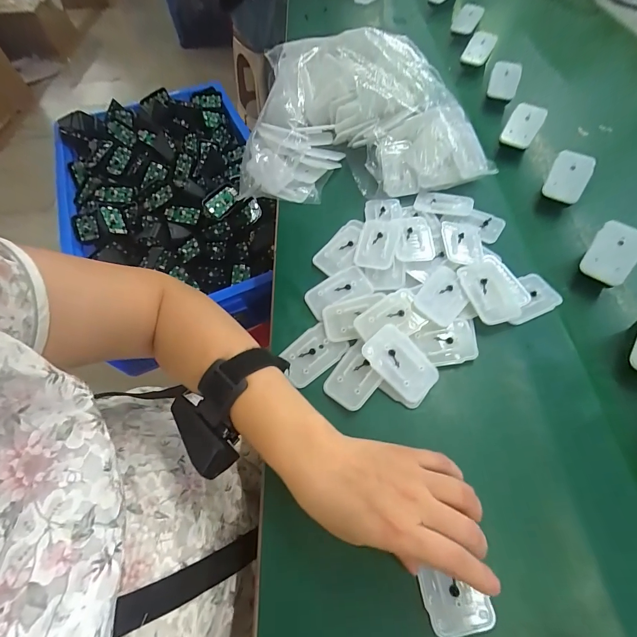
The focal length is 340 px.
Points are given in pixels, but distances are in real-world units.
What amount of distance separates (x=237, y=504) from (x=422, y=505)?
0.687 ft

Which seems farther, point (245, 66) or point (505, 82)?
point (245, 66)

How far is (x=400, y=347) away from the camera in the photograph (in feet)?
1.04

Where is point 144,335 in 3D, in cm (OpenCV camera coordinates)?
(-14.7, 1.4, 28.5)

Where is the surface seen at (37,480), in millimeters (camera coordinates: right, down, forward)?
(-152, 88, 183)

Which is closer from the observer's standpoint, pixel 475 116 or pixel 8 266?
pixel 8 266

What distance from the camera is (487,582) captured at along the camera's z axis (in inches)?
8.19

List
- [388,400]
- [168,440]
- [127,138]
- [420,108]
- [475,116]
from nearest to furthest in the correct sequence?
[388,400] → [168,440] → [420,108] → [475,116] → [127,138]

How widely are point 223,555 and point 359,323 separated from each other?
0.24 meters

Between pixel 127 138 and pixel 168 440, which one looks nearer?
pixel 168 440

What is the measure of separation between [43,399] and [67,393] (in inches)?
0.50

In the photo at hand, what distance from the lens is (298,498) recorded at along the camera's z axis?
0.779 ft

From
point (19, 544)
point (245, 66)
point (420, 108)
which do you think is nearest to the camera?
point (19, 544)

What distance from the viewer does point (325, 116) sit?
1.563 ft

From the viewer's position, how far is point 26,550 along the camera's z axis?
174 millimetres

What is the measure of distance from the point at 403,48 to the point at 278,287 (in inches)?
14.16

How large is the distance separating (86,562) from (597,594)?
33.7 centimetres

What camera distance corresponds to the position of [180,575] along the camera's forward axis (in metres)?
0.27

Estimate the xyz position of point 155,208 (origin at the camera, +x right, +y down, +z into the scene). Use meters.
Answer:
(-0.297, -0.200, 0.613)

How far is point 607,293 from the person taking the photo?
355mm

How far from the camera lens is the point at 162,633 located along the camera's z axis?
0.25 metres

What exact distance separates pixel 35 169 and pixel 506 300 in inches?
76.61

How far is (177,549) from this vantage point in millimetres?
274
